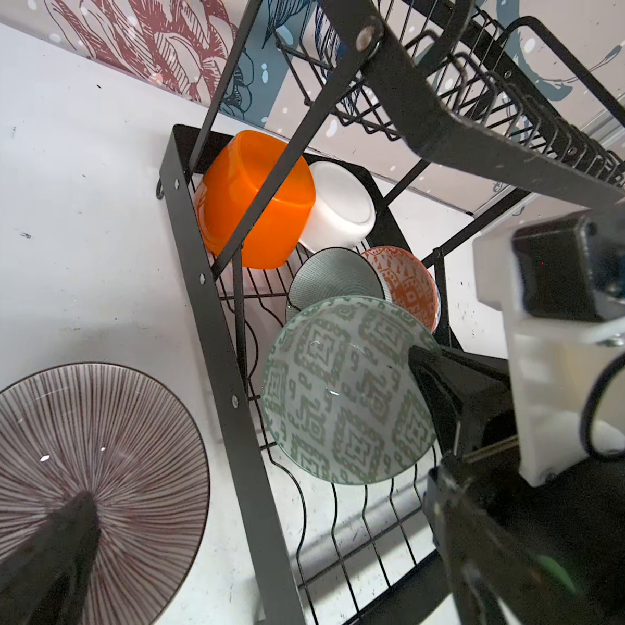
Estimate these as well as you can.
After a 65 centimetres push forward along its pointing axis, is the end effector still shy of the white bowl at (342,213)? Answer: No.
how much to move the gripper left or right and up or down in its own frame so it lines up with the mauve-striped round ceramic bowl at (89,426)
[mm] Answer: 98 millimetres left; 59 millimetres down.
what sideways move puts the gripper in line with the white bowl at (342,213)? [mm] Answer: 90 millimetres right.
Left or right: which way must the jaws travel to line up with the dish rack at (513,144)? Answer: Right.
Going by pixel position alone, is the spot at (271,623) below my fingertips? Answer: Yes.
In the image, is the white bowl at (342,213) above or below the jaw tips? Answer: Above.
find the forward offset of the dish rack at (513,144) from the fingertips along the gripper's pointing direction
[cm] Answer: 10 centimetres.
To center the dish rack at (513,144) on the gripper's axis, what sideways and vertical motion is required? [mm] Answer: 110 millimetres right; 78 millimetres up.
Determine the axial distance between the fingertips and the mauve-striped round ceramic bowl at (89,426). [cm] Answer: 9 centimetres.
